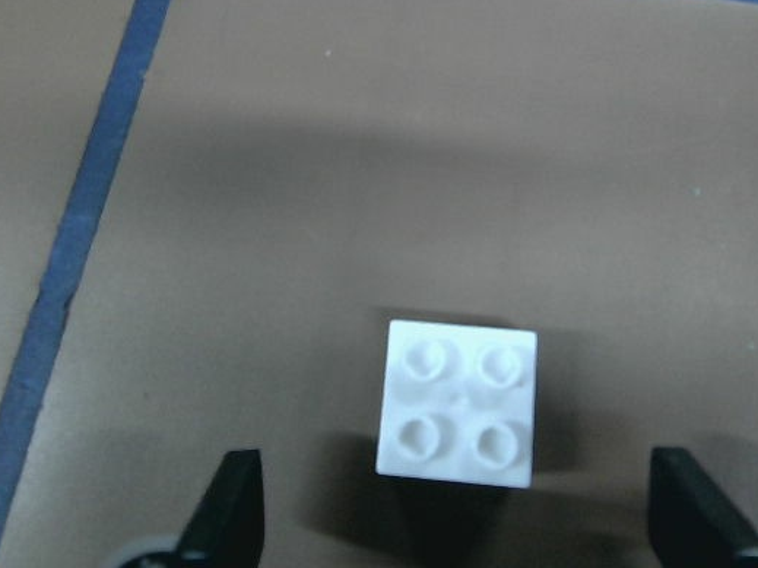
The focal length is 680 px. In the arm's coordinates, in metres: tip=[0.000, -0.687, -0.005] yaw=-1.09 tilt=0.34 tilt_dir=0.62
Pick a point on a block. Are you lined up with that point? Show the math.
Block: at (459, 381)
Going straight down, the gripper lands at: (459, 462)
Gap right in the image ~ 0.000 m
Gap up in the image ~ 0.019 m
Image right, in the arm's axes = (cos(yaw), sin(yaw)) = (cos(-1.09), sin(-1.09)) = (0.462, -0.887)
Image up, in the arm's axes = (-sin(yaw), cos(yaw)) = (0.887, 0.462)
Move = gap right * image right + gap up * image up = 0.000 * (0.462, -0.887) + 0.019 * (0.887, 0.462) = (0.017, 0.009) m
Target = tip + move = (0.000, -0.687) + (0.017, 0.009) = (0.017, -0.678) m
Distance to move = sqrt(0.017**2 + 0.009**2) = 0.019 m
Lined up (within 0.02 m)? 0.019 < 0.02, so yes
